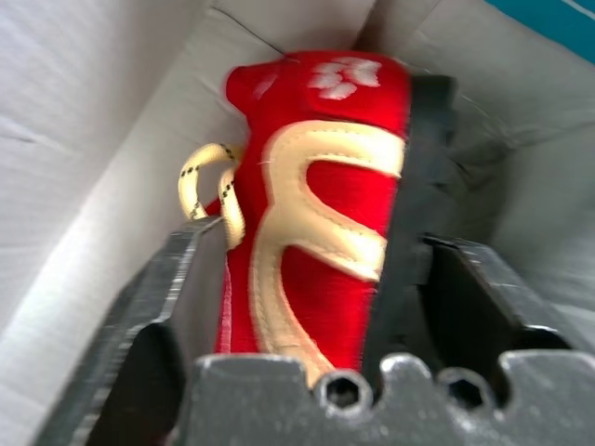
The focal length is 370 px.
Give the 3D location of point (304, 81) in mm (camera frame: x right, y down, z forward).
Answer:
(3, -40, 105)

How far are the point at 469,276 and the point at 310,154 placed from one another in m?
0.047

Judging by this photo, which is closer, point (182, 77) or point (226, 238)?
point (226, 238)

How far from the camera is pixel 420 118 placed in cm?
9.6

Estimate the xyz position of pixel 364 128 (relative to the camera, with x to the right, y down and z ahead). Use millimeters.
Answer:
(18, -23, 92)

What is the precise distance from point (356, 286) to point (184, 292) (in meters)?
0.039

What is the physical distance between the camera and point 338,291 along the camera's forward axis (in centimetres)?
8.6

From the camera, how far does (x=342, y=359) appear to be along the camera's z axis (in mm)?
84

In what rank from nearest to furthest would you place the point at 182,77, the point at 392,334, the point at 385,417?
the point at 385,417 → the point at 392,334 → the point at 182,77

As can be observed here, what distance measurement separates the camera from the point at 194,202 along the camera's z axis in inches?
4.64

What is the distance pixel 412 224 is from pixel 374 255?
0.013 metres

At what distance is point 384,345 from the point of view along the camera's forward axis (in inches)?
3.27

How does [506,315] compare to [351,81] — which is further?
[351,81]

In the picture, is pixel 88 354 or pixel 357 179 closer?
pixel 88 354

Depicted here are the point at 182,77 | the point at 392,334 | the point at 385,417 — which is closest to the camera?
the point at 385,417

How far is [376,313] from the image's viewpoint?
0.084 m

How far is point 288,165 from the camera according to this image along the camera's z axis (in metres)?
0.096

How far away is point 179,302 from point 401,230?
53 mm

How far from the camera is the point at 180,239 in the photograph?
0.080 m

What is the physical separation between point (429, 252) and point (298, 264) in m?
0.031

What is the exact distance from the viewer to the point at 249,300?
0.097 m

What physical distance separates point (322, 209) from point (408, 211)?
0.021 metres

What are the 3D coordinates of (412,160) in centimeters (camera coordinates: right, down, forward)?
(3.0, -1.5, 9.3)
